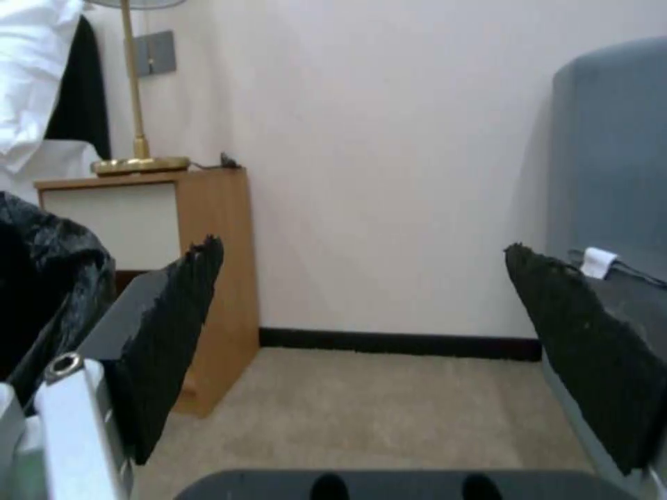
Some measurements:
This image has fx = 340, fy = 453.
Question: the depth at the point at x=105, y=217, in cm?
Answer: 77.9 centimetres.

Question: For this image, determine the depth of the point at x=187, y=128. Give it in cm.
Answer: 107.8 centimetres.

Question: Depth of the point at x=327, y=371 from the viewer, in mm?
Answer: 972 millimetres.

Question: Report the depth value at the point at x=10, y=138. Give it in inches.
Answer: 33.0 inches.

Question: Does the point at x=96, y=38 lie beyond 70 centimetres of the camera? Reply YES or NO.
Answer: YES.

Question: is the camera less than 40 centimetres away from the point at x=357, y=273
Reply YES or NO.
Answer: NO.

